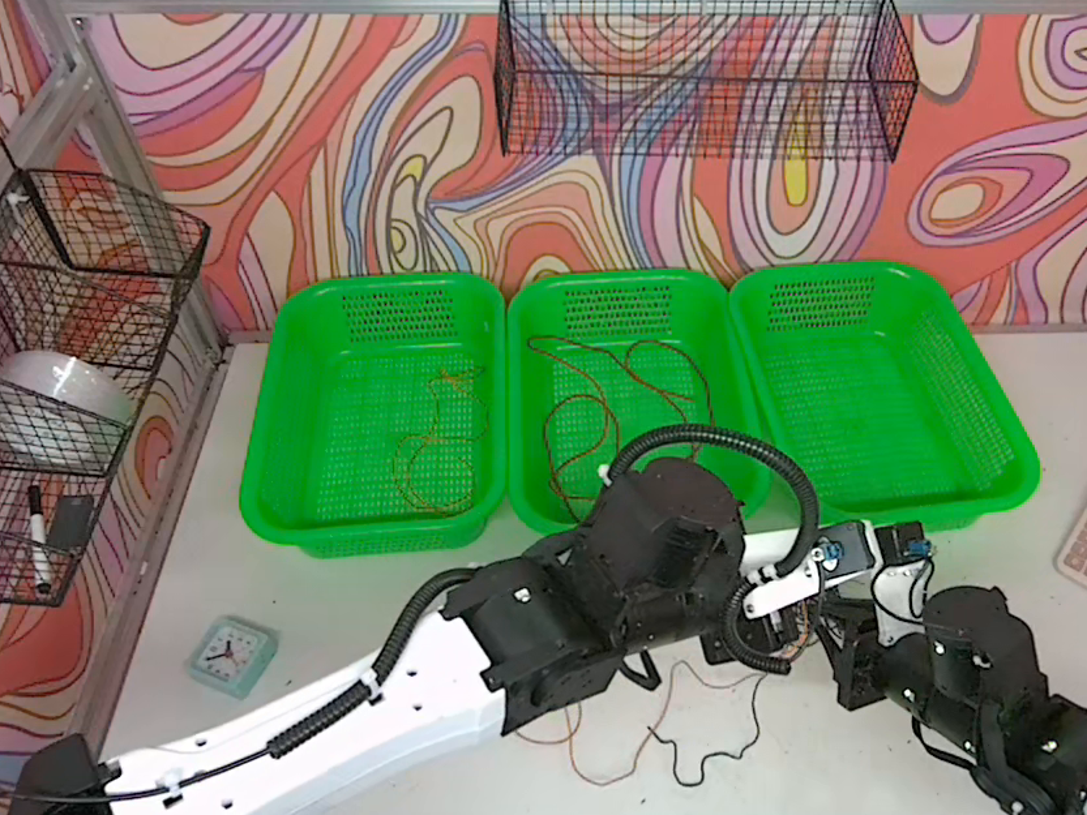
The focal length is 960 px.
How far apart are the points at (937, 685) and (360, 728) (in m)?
0.412
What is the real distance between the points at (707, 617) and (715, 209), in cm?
68.5
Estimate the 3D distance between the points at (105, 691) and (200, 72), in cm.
63.9
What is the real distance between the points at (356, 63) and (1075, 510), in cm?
91.5
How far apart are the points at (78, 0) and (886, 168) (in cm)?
85.4
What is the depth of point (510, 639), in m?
0.502
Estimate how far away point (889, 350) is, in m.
1.217
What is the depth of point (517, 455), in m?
0.995
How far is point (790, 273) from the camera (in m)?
1.185
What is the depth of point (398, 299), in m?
1.174
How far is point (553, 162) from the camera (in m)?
1.096
